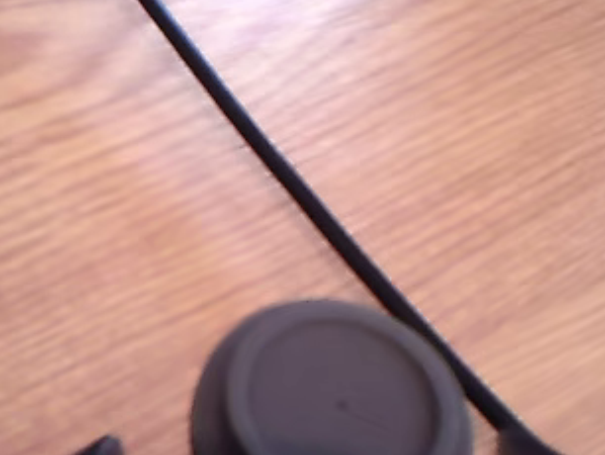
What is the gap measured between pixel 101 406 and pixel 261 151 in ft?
0.212

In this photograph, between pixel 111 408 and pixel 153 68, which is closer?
pixel 111 408

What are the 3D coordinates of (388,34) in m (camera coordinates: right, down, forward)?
(0.021, -0.048, 0.224)

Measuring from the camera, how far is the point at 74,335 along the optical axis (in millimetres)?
155

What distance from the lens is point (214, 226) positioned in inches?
6.94

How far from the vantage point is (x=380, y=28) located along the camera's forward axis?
224 mm

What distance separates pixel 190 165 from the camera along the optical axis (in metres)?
0.185

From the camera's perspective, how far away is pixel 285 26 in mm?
219

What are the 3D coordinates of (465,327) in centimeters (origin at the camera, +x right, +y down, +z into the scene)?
(3.1, 1.9, 17.2)

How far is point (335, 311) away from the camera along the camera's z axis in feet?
0.385

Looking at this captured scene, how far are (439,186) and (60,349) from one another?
0.088 metres

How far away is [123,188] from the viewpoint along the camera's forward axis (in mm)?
178

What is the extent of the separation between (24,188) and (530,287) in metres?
0.102

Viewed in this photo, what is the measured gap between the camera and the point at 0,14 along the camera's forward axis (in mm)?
203

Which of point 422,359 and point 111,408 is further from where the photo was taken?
point 111,408

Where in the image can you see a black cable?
(220,95)

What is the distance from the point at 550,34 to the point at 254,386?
0.161 m

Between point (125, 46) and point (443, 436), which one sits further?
point (125, 46)
